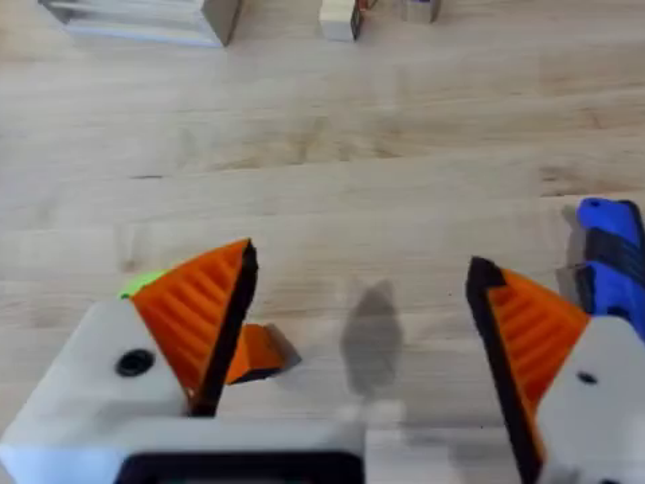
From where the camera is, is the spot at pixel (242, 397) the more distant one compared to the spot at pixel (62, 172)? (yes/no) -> no
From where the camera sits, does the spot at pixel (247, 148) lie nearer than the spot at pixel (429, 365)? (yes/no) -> no
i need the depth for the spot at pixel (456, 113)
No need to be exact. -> 43 cm from the camera.
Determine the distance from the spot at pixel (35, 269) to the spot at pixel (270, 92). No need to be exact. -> About 27 cm, straight-line.
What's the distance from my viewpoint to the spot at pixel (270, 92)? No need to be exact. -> That's 47 cm.
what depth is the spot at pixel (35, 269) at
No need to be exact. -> It's about 47 cm away.
